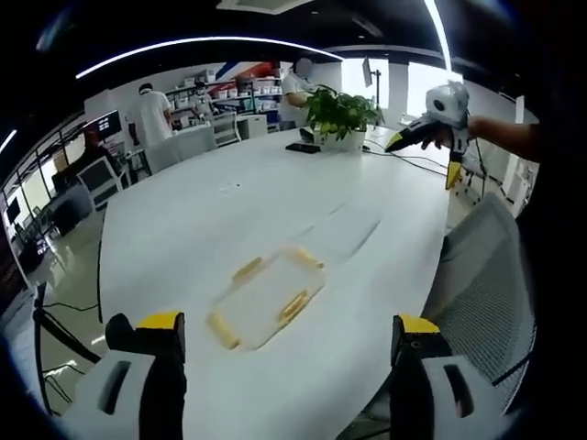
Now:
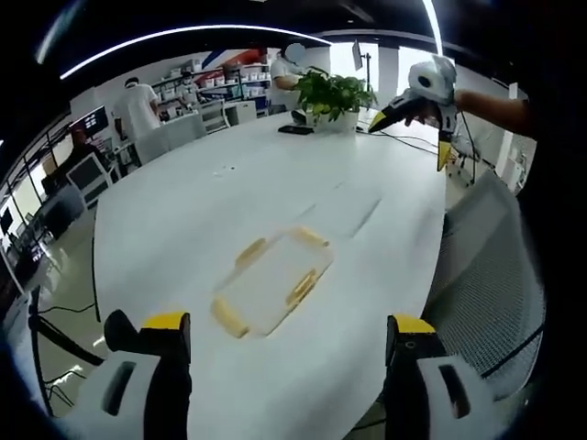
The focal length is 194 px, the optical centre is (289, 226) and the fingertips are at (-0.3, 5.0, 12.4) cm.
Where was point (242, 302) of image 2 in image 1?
[236, 317]
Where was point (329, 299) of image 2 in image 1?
[319, 319]
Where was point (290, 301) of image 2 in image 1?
[280, 319]
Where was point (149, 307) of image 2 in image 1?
[150, 312]
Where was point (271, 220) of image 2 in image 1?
[270, 240]
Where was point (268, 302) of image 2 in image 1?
[259, 319]
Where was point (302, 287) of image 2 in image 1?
[292, 307]
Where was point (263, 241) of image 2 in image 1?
[260, 260]
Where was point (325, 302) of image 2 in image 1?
[314, 322]
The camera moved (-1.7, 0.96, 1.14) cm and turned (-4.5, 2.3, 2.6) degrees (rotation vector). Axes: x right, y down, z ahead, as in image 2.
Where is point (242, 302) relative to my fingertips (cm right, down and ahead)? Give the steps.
Same point in image 1: (236, 317)
Lens distortion: small
With the camera's turn undone = (236, 317) rotated by (4.5, -2.3, -2.6) degrees = (233, 302)
Shift in x = 233 - 242 = -9 px, too small to triangulate
Estimated depth ≈ 25.2 cm
Right of the camera ≈ -6.6 cm
Down from the camera ≈ 10.6 cm
Offset = (right, down, depth) - fingertips = (-6.6, 10.6, 25.2) - (-0.3, 5.0, 12.4) = (-6.3, 5.6, 12.8) cm
Between the fingers? no
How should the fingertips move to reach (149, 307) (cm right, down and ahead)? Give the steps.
Same point in image 1: (150, 312)
Lens distortion: too large to triangulate
Estimated depth ≈ 23.6 cm
Right of the camera ≈ -22.9 cm
Down from the camera ≈ 13.2 cm
Offset = (right, down, depth) - fingertips = (-22.9, 13.2, 23.6) - (-0.3, 5.0, 12.4) = (-22.6, 8.2, 11.2) cm
Between the fingers? no
